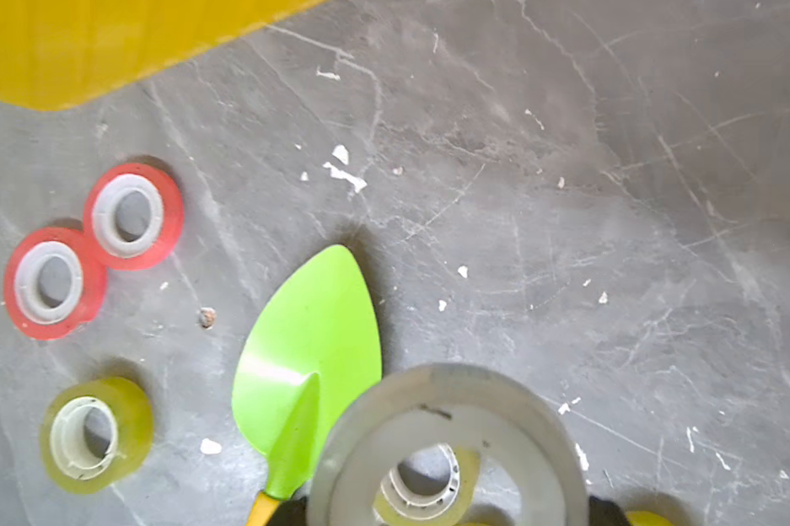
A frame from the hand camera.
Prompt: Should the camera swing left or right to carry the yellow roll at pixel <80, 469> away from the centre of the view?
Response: Right

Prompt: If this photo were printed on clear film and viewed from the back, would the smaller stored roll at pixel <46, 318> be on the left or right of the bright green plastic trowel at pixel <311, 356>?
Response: Right

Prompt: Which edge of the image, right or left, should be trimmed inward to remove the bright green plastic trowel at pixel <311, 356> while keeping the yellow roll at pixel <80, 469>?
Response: Right

